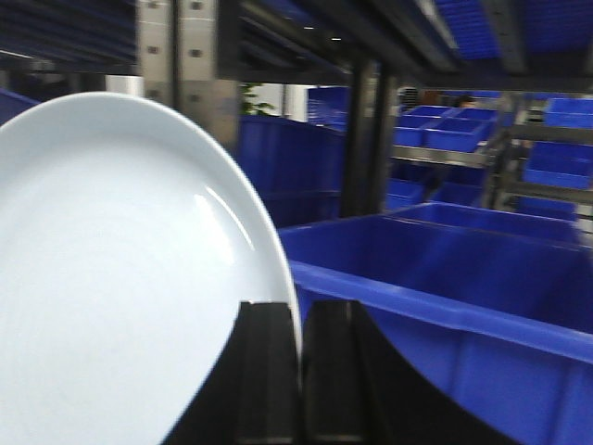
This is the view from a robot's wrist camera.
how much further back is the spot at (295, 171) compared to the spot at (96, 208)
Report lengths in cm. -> Around 81.7 centimetres
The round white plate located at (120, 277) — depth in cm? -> Around 20.0 centimetres
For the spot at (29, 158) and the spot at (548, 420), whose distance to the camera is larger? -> The spot at (548, 420)
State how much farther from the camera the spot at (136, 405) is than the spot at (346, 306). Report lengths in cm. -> Around 8.3 centimetres
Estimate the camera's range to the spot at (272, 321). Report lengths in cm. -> Around 10.5 centimetres
